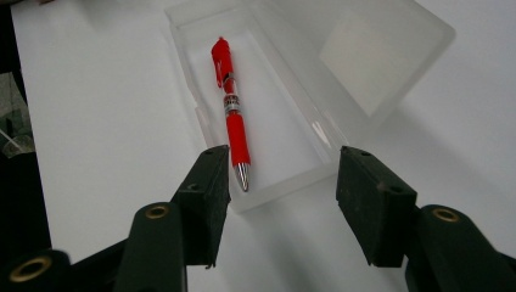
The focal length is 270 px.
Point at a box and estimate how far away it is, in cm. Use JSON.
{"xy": [332, 57], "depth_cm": 15.5}
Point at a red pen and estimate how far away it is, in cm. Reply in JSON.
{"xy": [220, 54], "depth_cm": 21.8}
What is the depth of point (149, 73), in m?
0.234
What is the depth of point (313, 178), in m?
0.161
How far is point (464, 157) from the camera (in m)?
0.157
